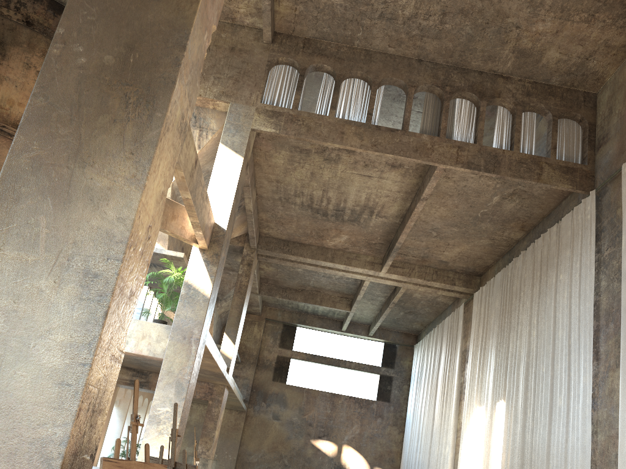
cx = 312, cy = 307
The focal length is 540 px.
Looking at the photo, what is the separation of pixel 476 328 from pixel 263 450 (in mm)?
13047

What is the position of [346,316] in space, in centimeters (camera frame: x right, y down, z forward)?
(164, 44, 2651)

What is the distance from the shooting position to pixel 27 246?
3.94 m

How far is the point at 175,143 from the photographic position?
15.4 ft

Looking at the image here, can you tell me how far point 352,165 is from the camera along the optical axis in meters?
14.0

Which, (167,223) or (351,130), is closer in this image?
(167,223)

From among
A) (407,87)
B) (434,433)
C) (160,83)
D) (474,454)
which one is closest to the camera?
(160,83)

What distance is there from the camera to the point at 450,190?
563 inches

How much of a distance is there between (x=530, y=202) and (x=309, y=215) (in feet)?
21.6

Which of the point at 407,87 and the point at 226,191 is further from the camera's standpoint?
the point at 407,87

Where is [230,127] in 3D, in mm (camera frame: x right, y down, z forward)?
(-1877, -4063, 12172)

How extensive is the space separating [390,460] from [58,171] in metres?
24.8

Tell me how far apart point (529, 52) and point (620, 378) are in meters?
7.60

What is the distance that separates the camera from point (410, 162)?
13.4 m

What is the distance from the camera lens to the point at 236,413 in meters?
26.5

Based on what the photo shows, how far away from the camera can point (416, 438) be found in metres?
23.5

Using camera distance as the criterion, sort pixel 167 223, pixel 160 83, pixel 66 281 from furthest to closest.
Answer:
1. pixel 167 223
2. pixel 160 83
3. pixel 66 281

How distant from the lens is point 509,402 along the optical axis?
14.5 metres

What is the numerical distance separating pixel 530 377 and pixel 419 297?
9.55 metres

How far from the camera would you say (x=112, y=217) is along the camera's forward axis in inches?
159

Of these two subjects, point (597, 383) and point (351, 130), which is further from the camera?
point (351, 130)

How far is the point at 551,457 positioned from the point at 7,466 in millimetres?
11077

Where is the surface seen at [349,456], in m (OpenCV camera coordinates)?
(1.80, 7.40, 26.57)
